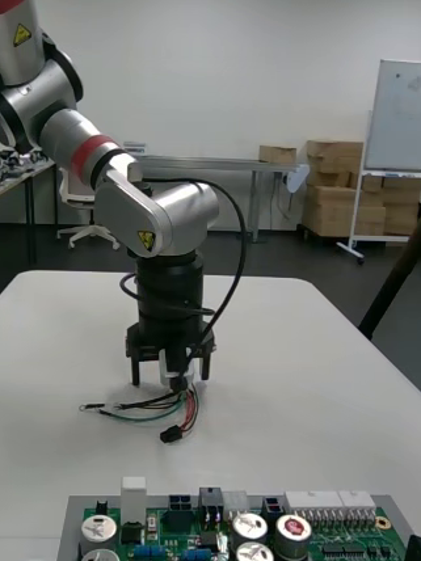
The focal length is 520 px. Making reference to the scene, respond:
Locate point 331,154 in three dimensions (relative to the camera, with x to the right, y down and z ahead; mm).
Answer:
(1205, -1268, 5311)

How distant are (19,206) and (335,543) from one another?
5.29 metres

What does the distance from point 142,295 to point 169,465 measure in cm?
21.5

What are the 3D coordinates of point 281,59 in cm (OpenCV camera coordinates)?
(69.5, -218.9, 523.0)

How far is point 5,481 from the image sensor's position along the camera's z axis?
19.60 inches

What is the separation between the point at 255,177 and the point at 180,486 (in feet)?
16.70

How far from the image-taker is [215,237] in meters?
5.36

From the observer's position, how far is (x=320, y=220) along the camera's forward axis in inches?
207.07

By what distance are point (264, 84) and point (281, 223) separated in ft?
4.70

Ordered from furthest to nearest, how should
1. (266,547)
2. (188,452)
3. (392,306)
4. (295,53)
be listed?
(295,53), (392,306), (188,452), (266,547)

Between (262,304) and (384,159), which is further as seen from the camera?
(384,159)

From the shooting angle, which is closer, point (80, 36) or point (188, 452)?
point (188, 452)

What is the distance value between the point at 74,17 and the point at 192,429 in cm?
516.4

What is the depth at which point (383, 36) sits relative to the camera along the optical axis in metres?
5.33

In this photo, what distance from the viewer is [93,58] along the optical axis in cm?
496.6

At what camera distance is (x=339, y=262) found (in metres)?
4.82

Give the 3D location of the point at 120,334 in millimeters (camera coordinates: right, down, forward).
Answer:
(-160, 97, 903)

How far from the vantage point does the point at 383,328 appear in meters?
3.33

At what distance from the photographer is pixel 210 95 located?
519.8 cm

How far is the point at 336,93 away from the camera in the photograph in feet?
17.69

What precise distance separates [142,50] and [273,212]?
2106 mm

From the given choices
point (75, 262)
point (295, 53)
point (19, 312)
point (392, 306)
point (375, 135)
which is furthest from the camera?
point (295, 53)

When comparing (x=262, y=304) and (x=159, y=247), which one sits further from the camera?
(x=262, y=304)
